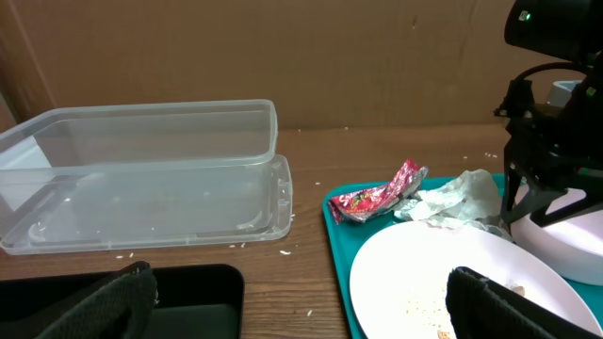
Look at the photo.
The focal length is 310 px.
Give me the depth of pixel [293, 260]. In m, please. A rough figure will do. 0.32 m
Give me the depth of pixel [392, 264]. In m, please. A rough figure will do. 0.30 m
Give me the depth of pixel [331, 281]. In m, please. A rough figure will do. 0.30 m
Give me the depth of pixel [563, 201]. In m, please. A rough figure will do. 0.28 m
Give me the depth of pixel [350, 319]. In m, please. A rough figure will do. 0.25 m
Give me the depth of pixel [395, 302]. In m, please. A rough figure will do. 0.26 m
